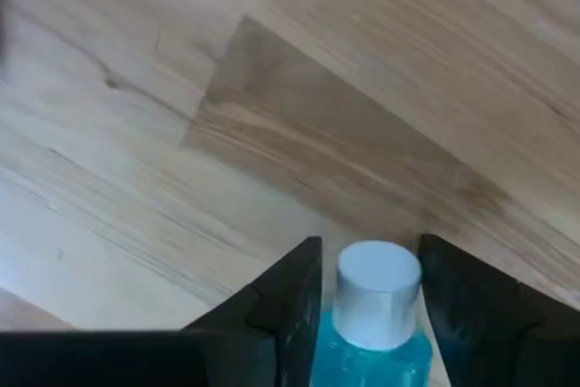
What vertical jog, in the end effector's frame, puts the fingertips in line with the pale cap at pixel (375, 299)?
Answer:
Down: 0.005 m.
